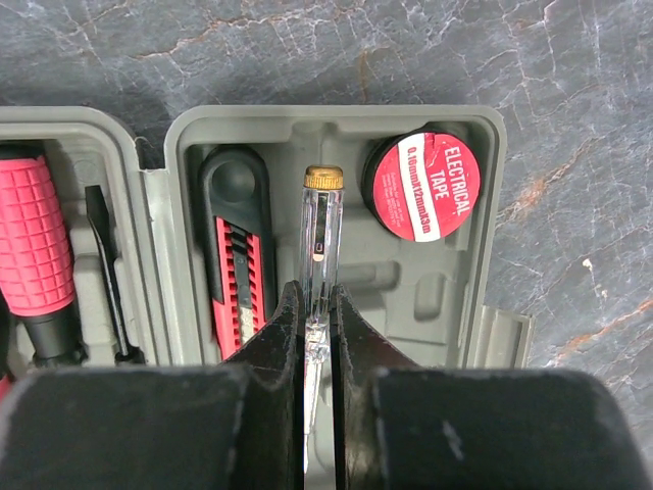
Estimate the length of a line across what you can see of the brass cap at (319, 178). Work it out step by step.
Physical size ≈ 1.1 cm
Edges: (304, 178), (342, 178)
Apparent size = 342 − 304 = 38 px
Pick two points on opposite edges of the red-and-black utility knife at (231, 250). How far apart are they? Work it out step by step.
Physical size ≈ 2.5 cm
Edges: (204, 253), (274, 247)
Apparent size = √((274 − 204)² + (253 − 247)²) = 70 px
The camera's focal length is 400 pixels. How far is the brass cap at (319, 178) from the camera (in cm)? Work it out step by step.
Distance = focal length × physical size ÷ apparent size = 400 × 1.1 ÷ 38 = 11.6 cm
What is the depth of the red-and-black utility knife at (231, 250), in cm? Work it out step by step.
Distance = focal length × physical size ÷ apparent size = 400 × 2.5 ÷ 70 = 14.3 cm
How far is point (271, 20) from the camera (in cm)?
14.1
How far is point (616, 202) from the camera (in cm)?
19.8
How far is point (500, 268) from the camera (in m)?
0.198
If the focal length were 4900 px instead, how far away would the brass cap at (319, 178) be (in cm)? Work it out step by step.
Distance = focal length × physical size ÷ apparent size = 4900 × 1.1 ÷ 38 = 141.8 cm
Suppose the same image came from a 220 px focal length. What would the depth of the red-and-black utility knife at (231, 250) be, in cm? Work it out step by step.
Distance = focal length × physical size ÷ apparent size = 220 × 2.5 ÷ 70 = 7.9 cm
